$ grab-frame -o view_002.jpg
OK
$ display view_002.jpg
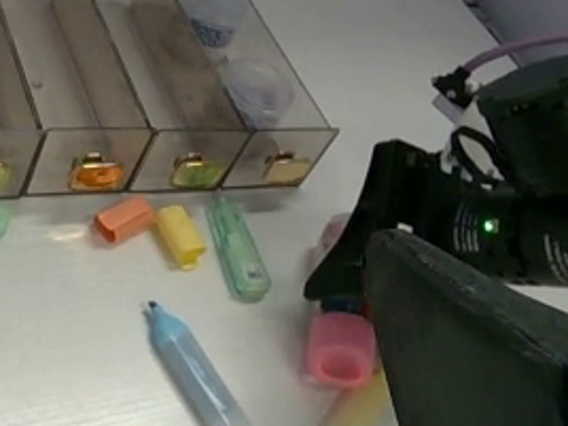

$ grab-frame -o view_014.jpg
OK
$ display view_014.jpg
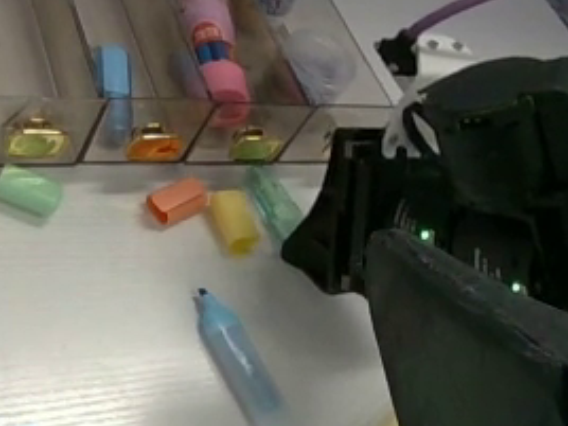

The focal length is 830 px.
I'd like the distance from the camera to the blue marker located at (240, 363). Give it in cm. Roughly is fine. 50
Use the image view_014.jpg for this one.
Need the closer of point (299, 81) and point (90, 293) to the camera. point (90, 293)
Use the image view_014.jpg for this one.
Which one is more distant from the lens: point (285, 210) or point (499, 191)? point (285, 210)
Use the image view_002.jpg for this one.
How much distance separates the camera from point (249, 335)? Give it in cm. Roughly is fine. 56
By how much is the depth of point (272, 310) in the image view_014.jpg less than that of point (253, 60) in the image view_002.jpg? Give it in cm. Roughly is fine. 16
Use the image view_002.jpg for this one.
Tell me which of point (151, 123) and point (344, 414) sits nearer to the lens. point (344, 414)
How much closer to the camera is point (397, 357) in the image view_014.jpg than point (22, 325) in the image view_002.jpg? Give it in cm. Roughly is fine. 34
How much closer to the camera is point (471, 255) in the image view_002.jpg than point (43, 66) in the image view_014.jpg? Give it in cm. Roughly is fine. 8
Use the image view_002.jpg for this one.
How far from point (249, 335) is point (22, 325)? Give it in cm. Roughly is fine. 15
